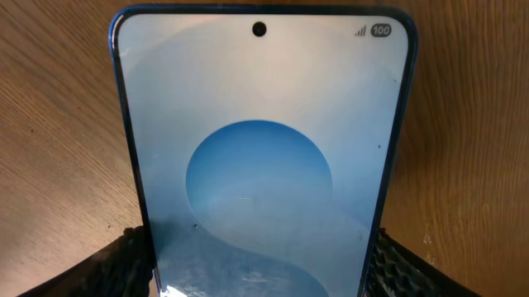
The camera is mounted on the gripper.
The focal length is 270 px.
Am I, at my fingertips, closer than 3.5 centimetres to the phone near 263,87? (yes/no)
no
